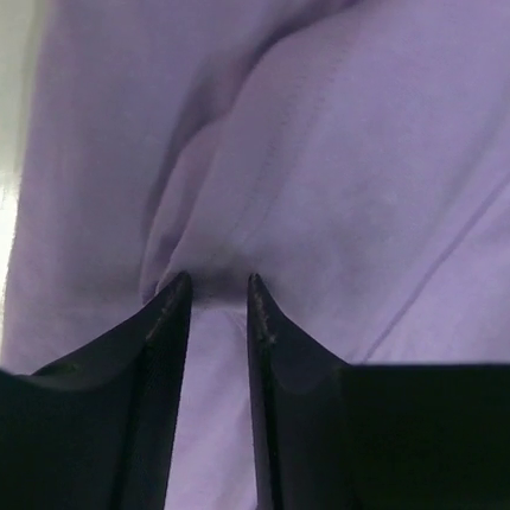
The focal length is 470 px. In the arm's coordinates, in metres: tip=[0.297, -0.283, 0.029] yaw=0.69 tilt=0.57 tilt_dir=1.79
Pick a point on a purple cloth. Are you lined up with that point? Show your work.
Purple cloth: pixel (370, 125)
Where the gripper would land: (213, 276)
Offset right in the picture ≈ 0.053 m
Offset up in the picture ≈ 0.047 m
Picture right, in the arm's axes = (cos(yaw), sin(yaw)) = (cos(0.69), sin(0.69)) = (0.771, 0.637)
Picture up, in the arm's axes = (-sin(yaw), cos(yaw)) = (-0.637, 0.771)
Move = offset right · picture right + offset up · picture up = 0.053 · (0.771, 0.637) + 0.047 · (-0.637, 0.771) = (0.011, 0.070) m
Goal = tip + move = (0.297, -0.283) + (0.011, 0.070) = (0.308, -0.213) m
Distance to move = √(0.011² + 0.070²) = 0.071 m
Lined up (within 0.02 m)? 0.071 ≥ 0.02, so no
